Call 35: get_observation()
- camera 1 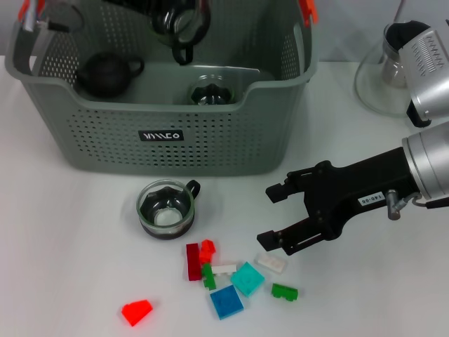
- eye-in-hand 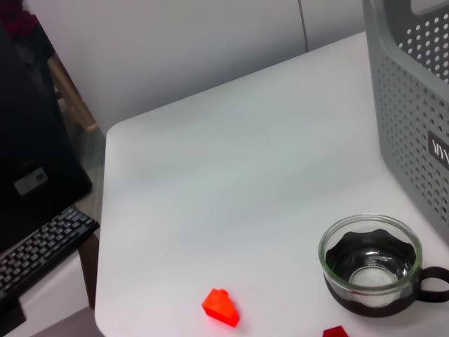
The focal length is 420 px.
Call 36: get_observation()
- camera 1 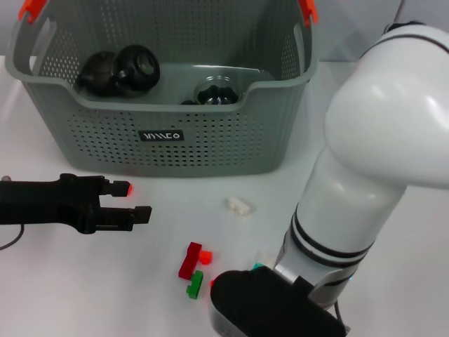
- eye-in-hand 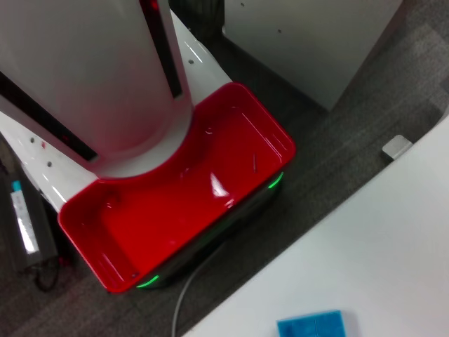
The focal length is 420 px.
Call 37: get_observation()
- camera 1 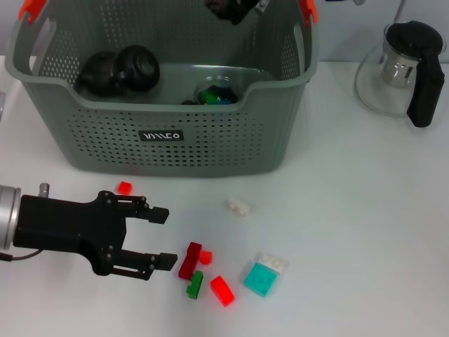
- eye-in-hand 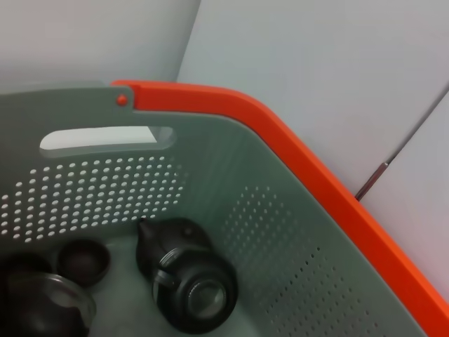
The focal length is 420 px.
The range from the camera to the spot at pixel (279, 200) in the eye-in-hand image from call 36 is 94.7 cm.
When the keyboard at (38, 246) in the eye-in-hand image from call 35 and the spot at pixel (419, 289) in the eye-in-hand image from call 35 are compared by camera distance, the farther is the keyboard at (38, 246) in the eye-in-hand image from call 35.
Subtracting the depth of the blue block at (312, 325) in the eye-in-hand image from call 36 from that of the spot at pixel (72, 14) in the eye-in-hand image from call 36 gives 15.8 cm.
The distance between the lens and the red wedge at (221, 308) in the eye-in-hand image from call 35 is 35.8 cm.
